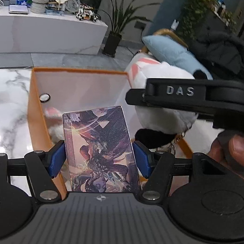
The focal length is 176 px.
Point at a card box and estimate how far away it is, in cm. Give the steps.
Pixel: (100, 152)
Edge pixels: (66, 156), (132, 147)
Apparent size = sqrt((132 - 66)^2 + (156 - 147)^2) = 67 px
Physical size: about 5.0 cm
Distance = focal length * physical size / apparent size = 176 * 5.0 / 67 = 13.1 cm
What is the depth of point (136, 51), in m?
2.06
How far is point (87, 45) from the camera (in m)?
1.45
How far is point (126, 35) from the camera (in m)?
1.92
